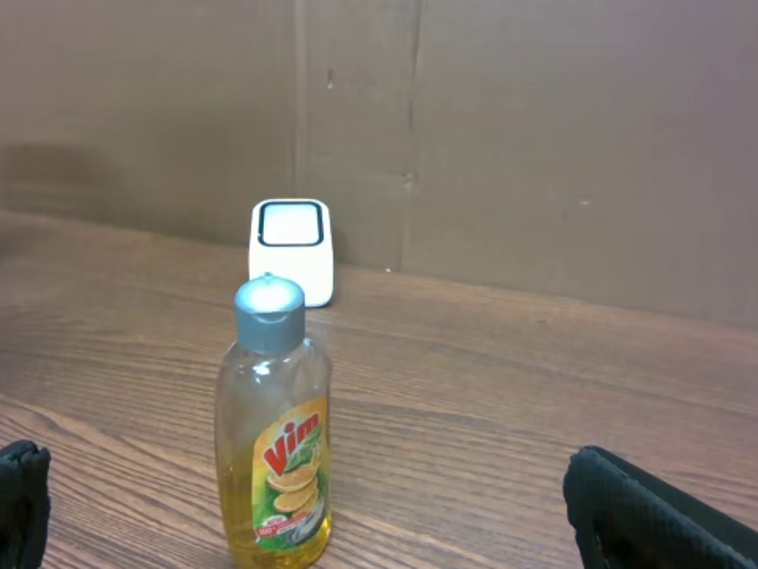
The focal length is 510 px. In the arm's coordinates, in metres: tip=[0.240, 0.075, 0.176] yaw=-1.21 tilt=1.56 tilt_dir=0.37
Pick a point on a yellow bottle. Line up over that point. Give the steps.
Yellow bottle: pixel (272, 408)
Where the gripper would land: below the image
Offset right in the image ≈ -0.023 m
Offset up in the image ≈ 0.112 m
Image right, in the arm's axes = (cos(yaw), sin(yaw)) = (cos(-1.21), sin(-1.21)) = (0.353, -0.936)
Image up, in the arm's axes = (-sin(yaw), cos(yaw)) = (0.936, 0.353)
Move = offset right × image right + offset up × image up = -0.023 × (0.353, -0.936) + 0.112 × (0.936, 0.353) = (0.097, 0.061) m
Goal = tip + move = (0.240, 0.075) + (0.097, 0.061) = (0.337, 0.136) m
Length of the move = √(0.097² + 0.061²) = 0.115 m
Lined up before moving (within 0.02 m)? 0.115 ≥ 0.02, so no
